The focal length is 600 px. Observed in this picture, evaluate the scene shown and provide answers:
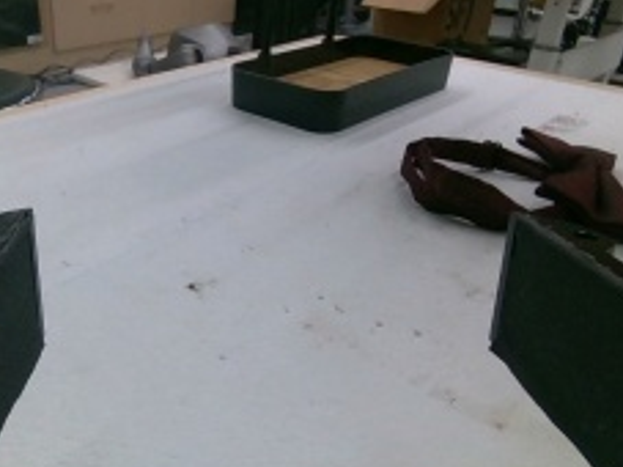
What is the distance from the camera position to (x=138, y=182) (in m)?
0.322

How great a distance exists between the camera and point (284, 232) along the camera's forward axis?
29.0cm

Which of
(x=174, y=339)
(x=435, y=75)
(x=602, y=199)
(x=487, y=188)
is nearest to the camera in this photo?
(x=174, y=339)

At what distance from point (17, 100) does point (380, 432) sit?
1.160m

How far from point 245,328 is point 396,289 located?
0.070 m

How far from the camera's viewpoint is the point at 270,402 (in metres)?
0.193

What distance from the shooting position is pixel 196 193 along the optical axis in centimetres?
31.8

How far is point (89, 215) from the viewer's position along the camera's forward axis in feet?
0.931

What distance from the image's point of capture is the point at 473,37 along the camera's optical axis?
2.474 meters

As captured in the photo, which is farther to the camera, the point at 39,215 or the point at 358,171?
the point at 358,171

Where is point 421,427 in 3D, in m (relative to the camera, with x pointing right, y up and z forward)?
(0.033, -0.059, 0.193)

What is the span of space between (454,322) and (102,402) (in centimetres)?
13.5

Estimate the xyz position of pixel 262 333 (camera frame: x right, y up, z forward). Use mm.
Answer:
(-19, -37, 222)

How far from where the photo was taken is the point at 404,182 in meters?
0.357

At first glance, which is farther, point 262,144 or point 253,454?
point 262,144

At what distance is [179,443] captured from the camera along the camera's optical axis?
173 millimetres

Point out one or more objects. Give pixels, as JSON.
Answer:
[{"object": "bow tie", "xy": [533, 179]}, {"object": "tray", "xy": [341, 81]}]

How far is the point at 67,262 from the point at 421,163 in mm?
194
